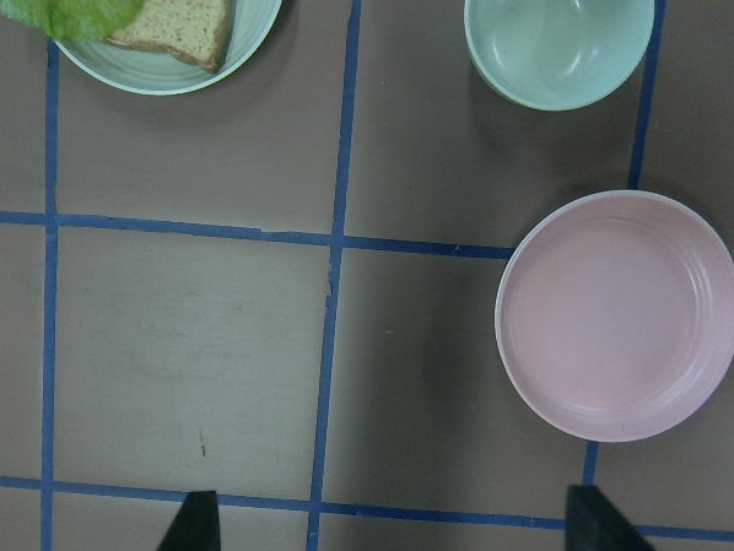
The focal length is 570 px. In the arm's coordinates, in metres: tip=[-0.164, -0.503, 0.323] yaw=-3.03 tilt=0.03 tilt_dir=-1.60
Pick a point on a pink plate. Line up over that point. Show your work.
Pink plate: at (615, 312)
Spot straight below the gripper: (360, 329)
Gap right in the image ≈ 0.218 m
Gap up in the image ≈ 0.012 m
Image right, in the arm's axes = (cos(yaw), sin(yaw)) = (cos(-3.03), sin(-3.03)) = (-0.994, -0.111)
Image up, in the arm's axes = (-sin(yaw), cos(yaw)) = (0.111, -0.994)
Move = gap right * image right + gap up * image up = 0.218 * (-0.994, -0.111) + 0.012 * (0.111, -0.994) = (-0.215, -0.036) m
Goal = tip + move = (-0.164, -0.503) + (-0.215, -0.036) = (-0.379, -0.539) m
Length of the move = sqrt((-0.215)^2 + (-0.036)^2) = 0.218 m
Lined up already (within 0.02 m)? 0.218 >= 0.02, so no
